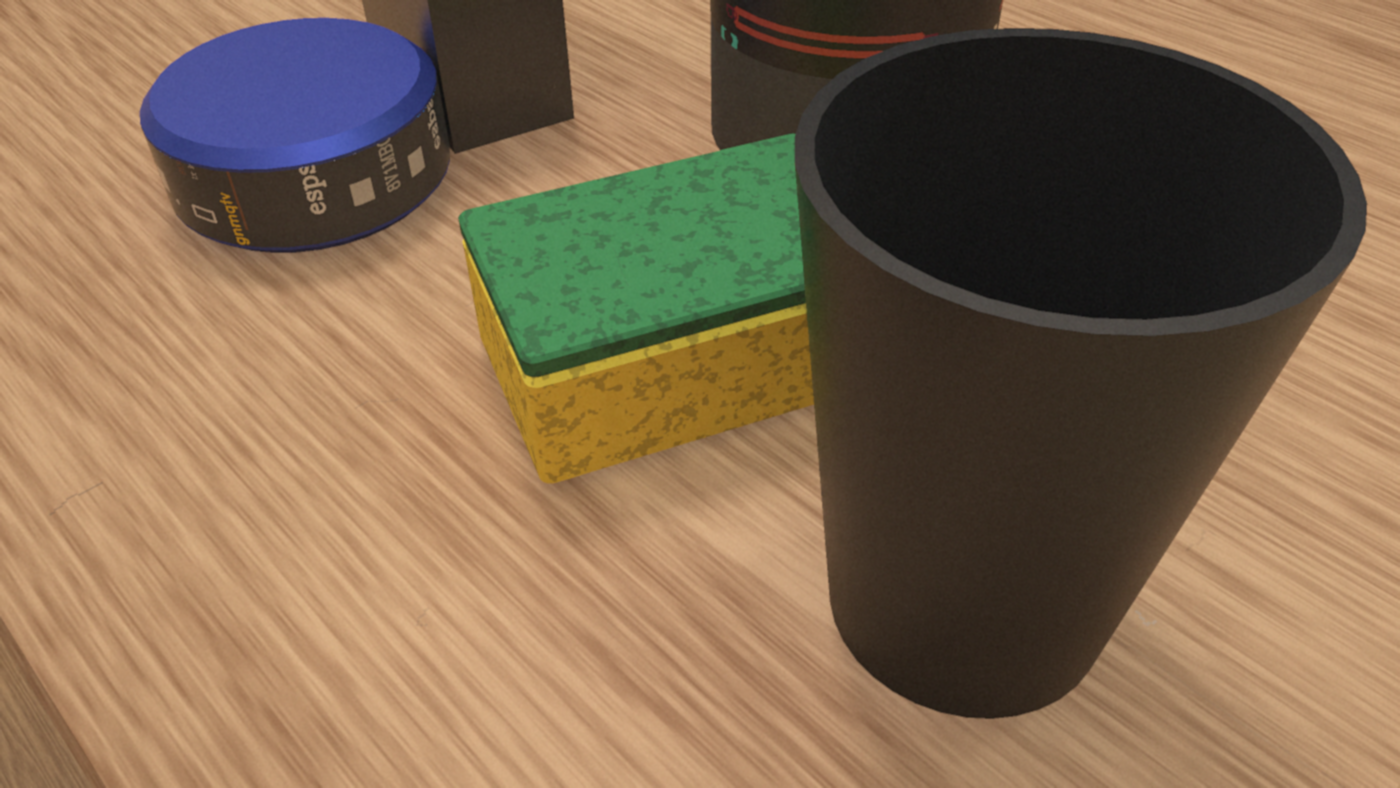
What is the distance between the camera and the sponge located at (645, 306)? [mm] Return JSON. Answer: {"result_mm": 258}
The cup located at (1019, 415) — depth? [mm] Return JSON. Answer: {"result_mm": 160}
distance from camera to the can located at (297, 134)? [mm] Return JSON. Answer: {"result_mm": 322}
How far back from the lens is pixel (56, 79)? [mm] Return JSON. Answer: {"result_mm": 417}
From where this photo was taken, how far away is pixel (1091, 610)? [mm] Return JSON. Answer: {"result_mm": 201}
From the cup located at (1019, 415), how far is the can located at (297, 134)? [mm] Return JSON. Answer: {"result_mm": 235}
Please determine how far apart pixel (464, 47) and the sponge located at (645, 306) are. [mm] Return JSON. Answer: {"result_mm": 145}
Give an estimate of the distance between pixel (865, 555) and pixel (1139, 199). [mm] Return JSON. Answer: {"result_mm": 80}
